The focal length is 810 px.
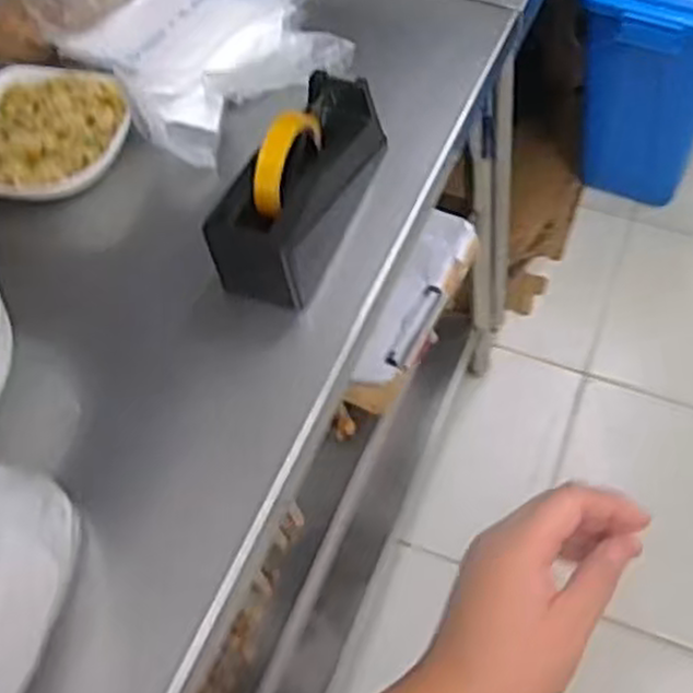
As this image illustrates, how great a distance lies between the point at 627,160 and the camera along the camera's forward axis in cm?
166.3

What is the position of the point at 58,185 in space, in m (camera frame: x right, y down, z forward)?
(-0.251, -0.152, 0.775)

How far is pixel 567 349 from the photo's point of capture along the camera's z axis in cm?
165.0

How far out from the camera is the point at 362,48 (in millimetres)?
1043

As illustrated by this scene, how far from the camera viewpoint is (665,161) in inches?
64.57

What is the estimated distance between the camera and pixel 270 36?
87.0cm

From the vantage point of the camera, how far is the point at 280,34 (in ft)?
2.862

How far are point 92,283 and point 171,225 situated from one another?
9.7 centimetres

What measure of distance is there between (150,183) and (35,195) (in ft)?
0.352

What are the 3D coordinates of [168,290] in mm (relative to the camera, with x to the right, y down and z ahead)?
(-163, -63, 831)

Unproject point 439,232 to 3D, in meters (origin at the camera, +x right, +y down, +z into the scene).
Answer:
(0.125, -0.153, 1.053)

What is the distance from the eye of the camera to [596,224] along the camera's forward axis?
177.0 cm

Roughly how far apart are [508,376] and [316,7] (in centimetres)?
87.4

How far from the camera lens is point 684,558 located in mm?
1424

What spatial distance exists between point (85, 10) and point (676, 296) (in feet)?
4.275

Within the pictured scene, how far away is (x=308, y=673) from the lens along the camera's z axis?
122.8cm

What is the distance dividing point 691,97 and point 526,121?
14.65 inches

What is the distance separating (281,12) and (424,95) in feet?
1.079
